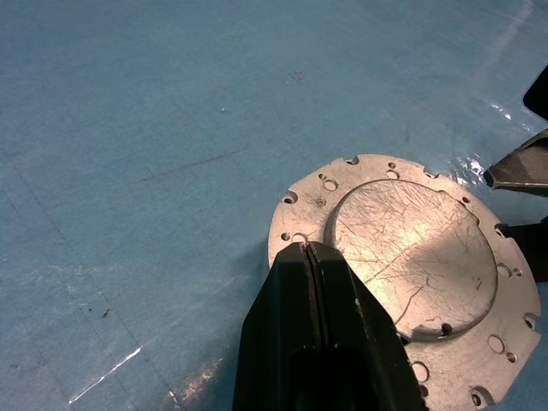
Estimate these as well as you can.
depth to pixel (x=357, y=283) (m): 0.076
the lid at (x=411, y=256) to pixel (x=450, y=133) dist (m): 0.161
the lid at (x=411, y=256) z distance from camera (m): 0.107
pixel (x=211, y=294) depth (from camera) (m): 0.135
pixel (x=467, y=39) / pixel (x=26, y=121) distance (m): 0.365
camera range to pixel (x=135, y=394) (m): 0.112
